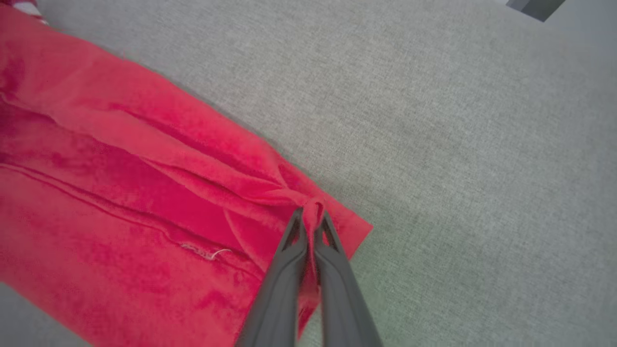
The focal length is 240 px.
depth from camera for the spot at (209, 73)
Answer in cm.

roughly 16.8 cm

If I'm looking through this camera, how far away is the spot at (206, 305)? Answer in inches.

roughly 5.0 in

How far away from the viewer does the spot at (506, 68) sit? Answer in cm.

roughly 18.0 cm

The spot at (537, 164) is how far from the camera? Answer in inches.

roughly 6.3 in

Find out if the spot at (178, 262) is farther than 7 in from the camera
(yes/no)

no

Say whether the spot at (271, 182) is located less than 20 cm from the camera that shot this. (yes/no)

yes

